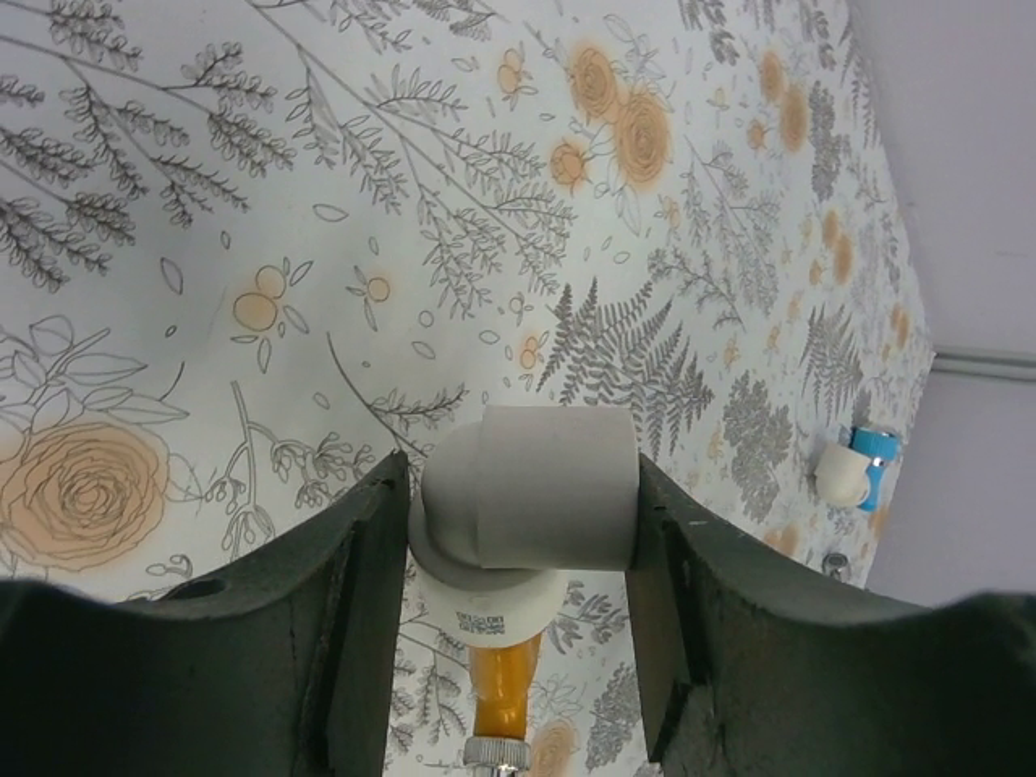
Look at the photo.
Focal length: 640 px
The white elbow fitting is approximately 0.047 meters in width.
